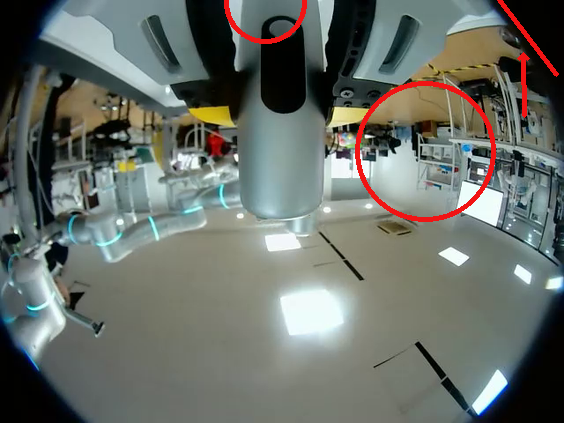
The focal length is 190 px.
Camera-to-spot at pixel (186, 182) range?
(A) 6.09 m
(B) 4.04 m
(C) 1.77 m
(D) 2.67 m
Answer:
C
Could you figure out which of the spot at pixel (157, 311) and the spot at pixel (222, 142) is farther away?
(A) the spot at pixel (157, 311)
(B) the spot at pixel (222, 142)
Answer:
B
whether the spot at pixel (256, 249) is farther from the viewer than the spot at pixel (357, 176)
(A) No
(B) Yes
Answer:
A
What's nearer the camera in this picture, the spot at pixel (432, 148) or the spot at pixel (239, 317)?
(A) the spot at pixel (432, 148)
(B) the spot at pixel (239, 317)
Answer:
B
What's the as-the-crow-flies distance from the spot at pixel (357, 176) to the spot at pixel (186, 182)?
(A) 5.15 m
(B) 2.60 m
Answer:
A
